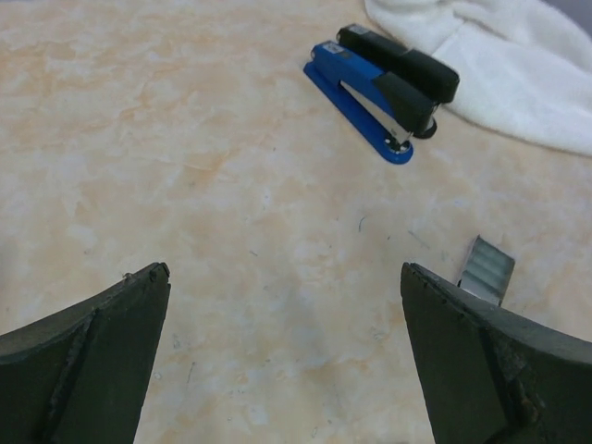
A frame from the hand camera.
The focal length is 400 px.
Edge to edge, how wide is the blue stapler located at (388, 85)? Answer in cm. Around 9.0 cm, I'd say.
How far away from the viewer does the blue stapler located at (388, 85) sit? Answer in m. Roughly 0.369 m.
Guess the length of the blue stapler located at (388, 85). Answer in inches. close to 5.8 in
